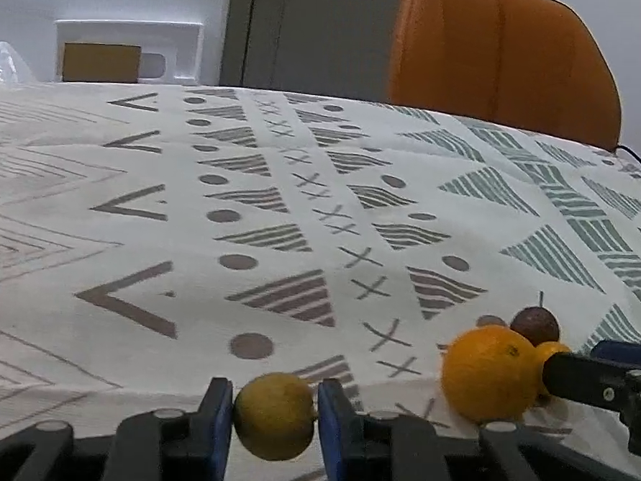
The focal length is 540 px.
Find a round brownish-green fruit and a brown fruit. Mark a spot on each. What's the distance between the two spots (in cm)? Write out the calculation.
Round brownish-green fruit: at (273, 405), depth ≈ 13.1 cm
Brown fruit: at (537, 324), depth ≈ 23.6 cm
Gap across the image ≈ 12.5 cm
Depth gap = 23.6 - 13.1 = 10.5 cm
Total distance = sqrt(gap across the image^2 + depth gap^2) = sqrt(12.5^2 + 10.5^2) = 16.3 cm
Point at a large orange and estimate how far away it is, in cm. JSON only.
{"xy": [489, 379], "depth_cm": 19.1}
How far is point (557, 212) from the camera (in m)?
0.377
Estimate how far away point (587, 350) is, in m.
0.248
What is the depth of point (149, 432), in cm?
9.3
